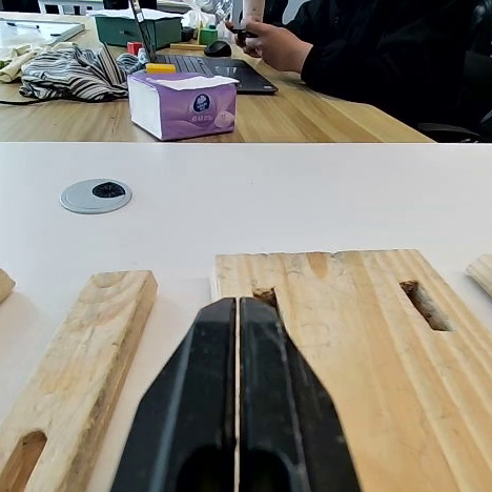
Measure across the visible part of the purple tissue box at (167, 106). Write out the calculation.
Actual size ≈ 15.4 cm
Edges: (129, 105), (235, 109)
Size in pixels = √((235 − 129)² + (109 − 105)²) = 106 px
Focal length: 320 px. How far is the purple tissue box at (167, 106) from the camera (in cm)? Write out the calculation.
Distance = focal length × actual size / size in pixels = 320 × 15.4 / 106 = 46.5 cm
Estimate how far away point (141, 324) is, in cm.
17.5
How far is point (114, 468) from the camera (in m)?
0.131
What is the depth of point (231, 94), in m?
0.455
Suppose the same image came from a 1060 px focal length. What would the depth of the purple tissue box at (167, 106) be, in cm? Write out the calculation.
Distance = focal length × actual size / size in pixels = 1060 × 15.4 / 106 = 154.0 cm
